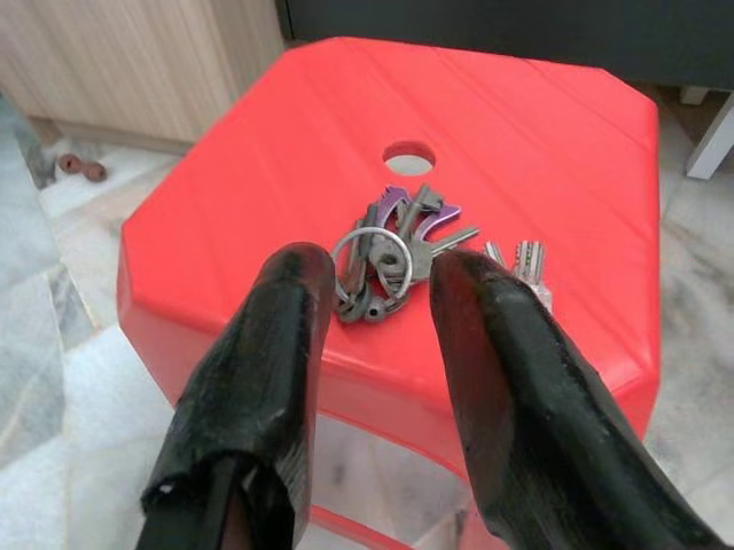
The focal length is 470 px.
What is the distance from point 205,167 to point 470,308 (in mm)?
236

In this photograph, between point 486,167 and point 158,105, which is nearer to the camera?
point 486,167

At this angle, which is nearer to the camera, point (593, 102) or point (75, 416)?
point (593, 102)

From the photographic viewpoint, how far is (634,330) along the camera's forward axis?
7.50 inches

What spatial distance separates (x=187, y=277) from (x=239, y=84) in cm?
63.0

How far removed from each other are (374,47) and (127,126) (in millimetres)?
754

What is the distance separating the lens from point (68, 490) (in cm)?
61.0

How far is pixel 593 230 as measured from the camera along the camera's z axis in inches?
8.83

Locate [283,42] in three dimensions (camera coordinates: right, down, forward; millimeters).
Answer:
(-143, -414, 855)

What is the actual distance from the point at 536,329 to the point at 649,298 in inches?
6.70

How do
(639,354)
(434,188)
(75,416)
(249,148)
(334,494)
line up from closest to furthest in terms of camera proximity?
(639,354) < (434,188) < (249,148) < (334,494) < (75,416)

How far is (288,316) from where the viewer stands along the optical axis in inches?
2.60

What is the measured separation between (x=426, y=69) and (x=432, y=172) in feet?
0.377

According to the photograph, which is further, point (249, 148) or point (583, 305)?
point (249, 148)

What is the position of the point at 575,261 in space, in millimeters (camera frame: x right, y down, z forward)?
(98, -3, 213)

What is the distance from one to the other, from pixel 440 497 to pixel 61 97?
3.282 feet

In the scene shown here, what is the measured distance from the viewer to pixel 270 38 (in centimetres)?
81.4

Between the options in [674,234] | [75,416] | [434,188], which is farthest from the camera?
[674,234]

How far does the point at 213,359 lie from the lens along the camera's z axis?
0.062 m

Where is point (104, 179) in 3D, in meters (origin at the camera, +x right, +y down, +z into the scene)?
(-0.553, -0.190, 1.001)

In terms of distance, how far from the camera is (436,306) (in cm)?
10.2

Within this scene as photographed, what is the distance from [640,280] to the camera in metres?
0.205

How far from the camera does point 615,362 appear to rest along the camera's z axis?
0.598 ft
